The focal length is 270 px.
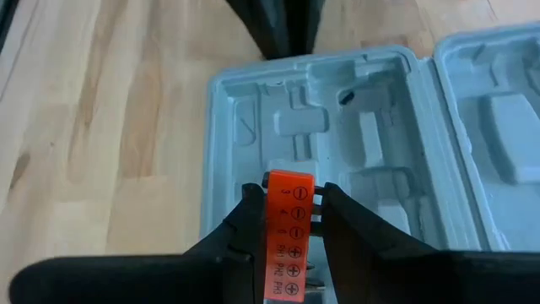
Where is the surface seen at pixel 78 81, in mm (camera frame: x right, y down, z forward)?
(-157, -58, 222)

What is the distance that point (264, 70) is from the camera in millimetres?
172

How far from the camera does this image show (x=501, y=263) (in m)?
0.035

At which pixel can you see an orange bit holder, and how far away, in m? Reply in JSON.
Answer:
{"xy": [288, 228], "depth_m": 0.097}

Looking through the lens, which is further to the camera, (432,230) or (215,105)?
(215,105)

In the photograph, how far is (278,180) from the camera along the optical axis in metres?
0.097

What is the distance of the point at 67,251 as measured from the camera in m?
0.171

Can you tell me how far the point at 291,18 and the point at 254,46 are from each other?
0.121 feet

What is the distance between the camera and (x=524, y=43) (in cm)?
15.1

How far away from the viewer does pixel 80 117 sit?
20.8cm

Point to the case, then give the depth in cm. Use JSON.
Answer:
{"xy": [338, 134], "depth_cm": 15.9}

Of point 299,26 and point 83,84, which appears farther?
point 83,84

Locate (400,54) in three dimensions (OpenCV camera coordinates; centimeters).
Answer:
(7.5, -5.7, 15.8)

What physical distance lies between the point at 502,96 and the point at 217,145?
161mm

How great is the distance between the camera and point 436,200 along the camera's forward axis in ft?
0.430

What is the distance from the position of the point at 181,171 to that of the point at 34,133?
133 millimetres

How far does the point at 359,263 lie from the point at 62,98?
0.829 ft

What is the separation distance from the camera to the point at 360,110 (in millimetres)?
162
